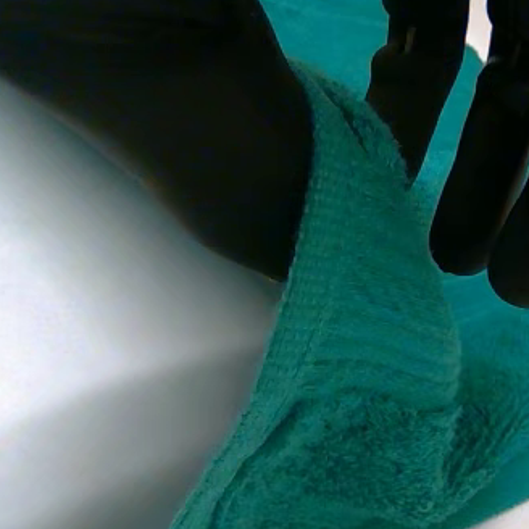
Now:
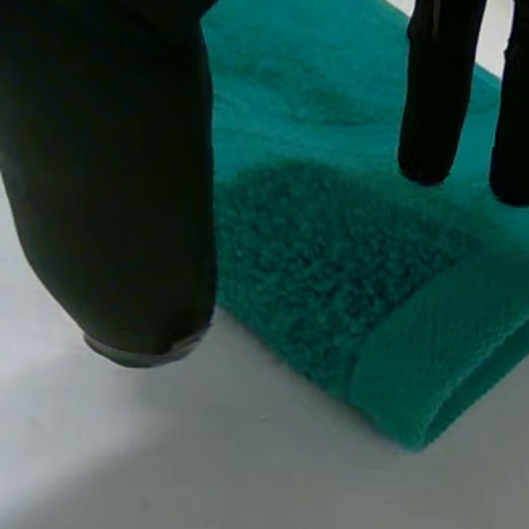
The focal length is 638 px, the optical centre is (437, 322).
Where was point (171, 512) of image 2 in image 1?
out of view
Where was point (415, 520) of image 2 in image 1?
out of view
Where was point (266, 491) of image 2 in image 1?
out of view
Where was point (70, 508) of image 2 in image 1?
out of view
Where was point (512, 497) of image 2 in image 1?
out of view
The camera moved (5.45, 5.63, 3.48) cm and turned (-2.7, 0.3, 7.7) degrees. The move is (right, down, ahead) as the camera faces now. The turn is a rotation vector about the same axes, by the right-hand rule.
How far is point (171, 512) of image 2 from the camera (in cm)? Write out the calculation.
In image 1: out of view, so can't triangulate
Depth by eye ≈ 10.5 cm
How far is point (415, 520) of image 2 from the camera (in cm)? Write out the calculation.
In image 1: out of view, so can't triangulate
Depth by eye ≈ 12.5 cm
